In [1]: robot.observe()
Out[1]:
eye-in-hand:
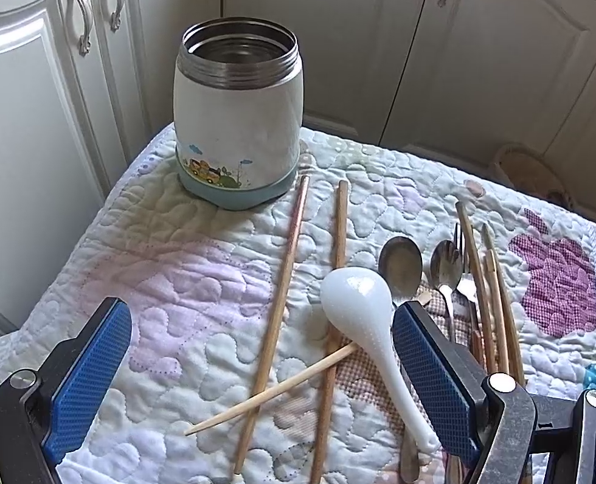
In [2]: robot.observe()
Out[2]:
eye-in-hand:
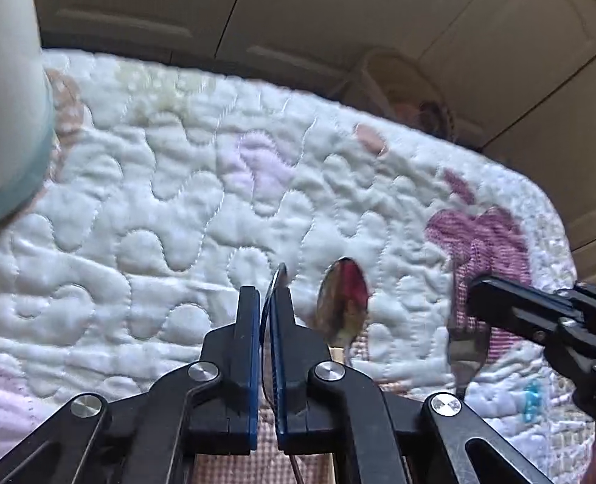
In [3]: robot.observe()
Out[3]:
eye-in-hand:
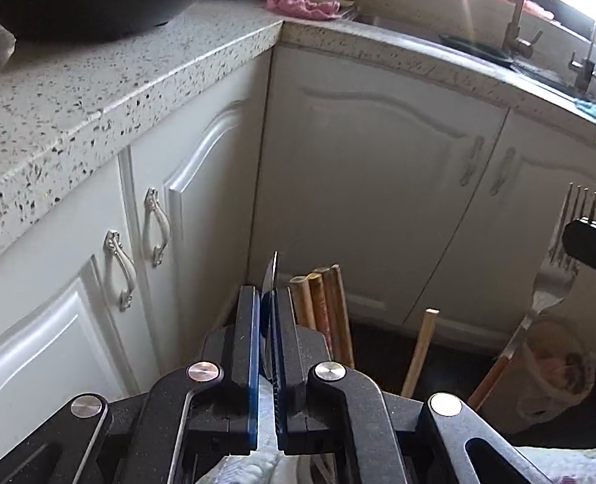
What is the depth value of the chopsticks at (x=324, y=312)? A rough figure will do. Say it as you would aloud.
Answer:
Two hundred two millimetres.
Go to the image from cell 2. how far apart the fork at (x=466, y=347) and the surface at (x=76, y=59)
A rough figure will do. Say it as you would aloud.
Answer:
Two hundred eighty-six millimetres.
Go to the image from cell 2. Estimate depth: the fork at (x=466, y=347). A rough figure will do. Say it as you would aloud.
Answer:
Two hundred eleven millimetres.
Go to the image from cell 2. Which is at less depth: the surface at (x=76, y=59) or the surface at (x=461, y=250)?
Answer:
The surface at (x=76, y=59).
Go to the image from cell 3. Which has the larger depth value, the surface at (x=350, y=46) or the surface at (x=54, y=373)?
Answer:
The surface at (x=350, y=46).
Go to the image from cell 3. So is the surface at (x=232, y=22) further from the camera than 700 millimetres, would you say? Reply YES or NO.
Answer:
NO.
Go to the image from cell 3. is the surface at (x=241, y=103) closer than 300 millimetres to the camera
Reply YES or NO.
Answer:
NO.
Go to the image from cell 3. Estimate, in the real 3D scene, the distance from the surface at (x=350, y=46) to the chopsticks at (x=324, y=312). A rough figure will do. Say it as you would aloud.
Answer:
Five hundred twenty-one millimetres.
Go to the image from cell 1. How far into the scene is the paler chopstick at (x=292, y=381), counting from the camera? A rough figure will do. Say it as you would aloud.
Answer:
Two hundred twenty-one millimetres.
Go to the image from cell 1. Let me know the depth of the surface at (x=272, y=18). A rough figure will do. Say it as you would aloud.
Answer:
Seven hundred sixty-two millimetres.
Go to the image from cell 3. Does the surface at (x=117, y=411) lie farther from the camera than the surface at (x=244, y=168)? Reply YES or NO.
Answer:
NO.
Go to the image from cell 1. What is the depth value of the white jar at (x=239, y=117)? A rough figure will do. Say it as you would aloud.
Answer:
Two hundred thirty-two millimetres.
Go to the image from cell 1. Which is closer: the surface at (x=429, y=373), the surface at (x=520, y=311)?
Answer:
The surface at (x=429, y=373).
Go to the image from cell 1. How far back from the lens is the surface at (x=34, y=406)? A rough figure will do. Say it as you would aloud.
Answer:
Sixty-two millimetres.
